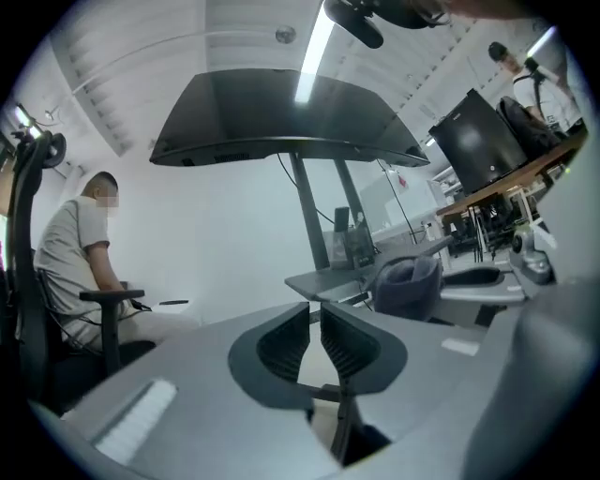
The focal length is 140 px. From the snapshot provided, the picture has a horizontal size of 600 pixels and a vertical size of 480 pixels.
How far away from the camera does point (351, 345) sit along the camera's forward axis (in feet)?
0.223

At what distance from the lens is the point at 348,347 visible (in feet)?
0.231

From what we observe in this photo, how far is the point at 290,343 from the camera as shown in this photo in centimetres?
7.9
